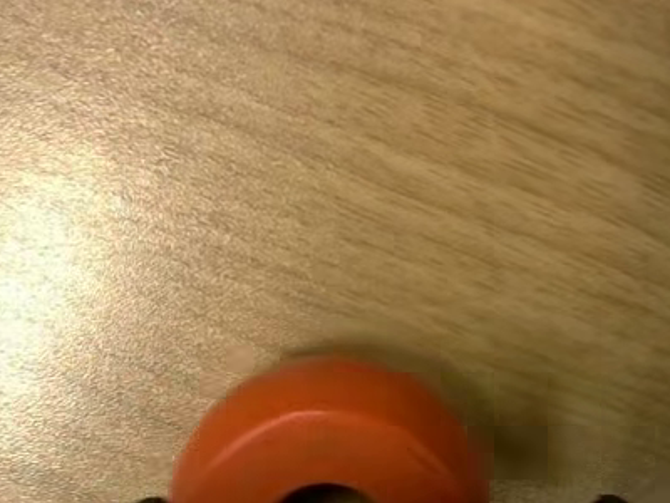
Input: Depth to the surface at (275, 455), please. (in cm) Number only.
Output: 7.9
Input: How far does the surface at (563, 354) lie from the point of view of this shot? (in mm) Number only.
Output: 96
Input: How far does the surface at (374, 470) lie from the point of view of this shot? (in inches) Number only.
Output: 3.1
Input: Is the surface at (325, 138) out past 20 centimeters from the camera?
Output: no
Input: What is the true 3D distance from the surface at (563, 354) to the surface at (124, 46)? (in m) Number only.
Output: 0.077
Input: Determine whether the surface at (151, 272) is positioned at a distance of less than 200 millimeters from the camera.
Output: yes
